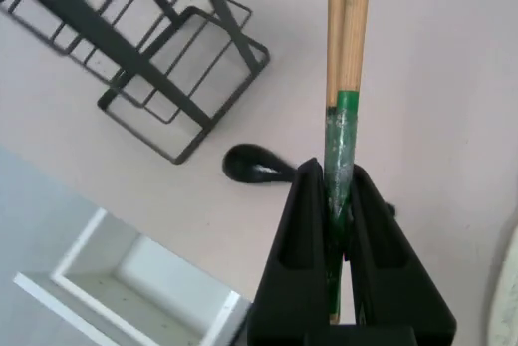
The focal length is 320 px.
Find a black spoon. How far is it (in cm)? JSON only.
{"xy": [254, 166], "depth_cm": 29.6}
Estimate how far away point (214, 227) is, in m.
0.30
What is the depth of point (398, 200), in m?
0.30
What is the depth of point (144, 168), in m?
0.33
